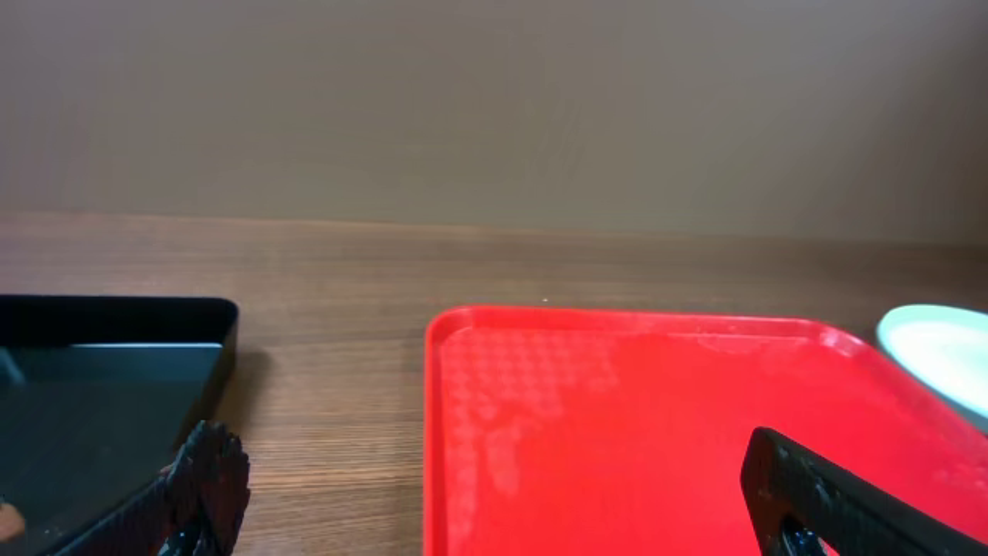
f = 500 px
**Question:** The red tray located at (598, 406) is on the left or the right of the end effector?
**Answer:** It's right for the red tray located at (598, 406).

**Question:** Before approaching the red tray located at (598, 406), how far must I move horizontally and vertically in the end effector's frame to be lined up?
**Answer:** You'd move 0.076 m to the right and 0.172 m down.

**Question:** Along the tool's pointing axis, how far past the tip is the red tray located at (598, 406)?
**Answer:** 0.217 m or so.

